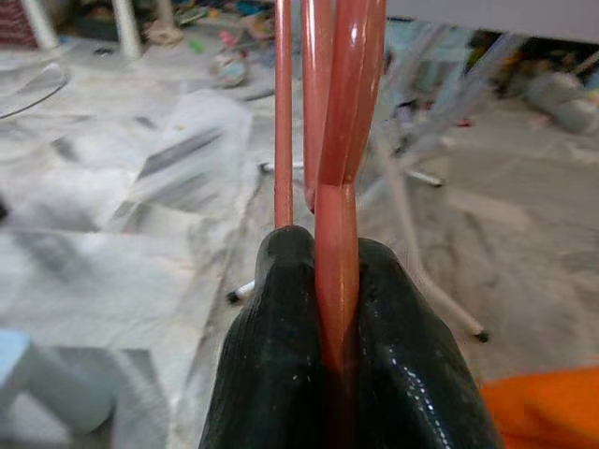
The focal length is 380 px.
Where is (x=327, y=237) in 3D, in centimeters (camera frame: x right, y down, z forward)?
(0.4, 0.2, 7.1)

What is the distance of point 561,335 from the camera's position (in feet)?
2.970

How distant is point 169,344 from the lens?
2.696ft

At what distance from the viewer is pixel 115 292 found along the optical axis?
89.4cm

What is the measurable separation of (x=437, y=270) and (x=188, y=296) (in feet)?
2.115

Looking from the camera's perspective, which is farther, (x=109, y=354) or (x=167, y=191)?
(x=167, y=191)

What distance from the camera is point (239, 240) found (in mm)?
1028

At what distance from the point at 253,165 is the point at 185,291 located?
0.513 m

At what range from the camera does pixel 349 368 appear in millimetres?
65

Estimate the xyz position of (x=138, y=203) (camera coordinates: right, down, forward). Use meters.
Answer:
(-0.479, -0.060, 1.091)

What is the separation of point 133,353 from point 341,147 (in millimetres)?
873

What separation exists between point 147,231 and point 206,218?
16.1 centimetres

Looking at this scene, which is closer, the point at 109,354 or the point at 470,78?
the point at 470,78

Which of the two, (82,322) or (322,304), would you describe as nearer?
(322,304)

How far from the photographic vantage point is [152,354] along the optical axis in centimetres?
80.4

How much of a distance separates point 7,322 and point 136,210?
0.396 metres

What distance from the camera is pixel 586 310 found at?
96.4cm

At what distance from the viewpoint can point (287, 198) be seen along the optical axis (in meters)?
0.119

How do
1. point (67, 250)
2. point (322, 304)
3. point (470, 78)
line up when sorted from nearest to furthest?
point (322, 304)
point (470, 78)
point (67, 250)

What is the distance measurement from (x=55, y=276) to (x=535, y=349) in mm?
1154

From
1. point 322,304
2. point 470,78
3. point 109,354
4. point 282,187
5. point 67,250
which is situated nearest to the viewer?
point 322,304

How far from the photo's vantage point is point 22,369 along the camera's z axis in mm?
507

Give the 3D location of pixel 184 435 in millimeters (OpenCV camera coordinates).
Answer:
(-224, 400, 710)
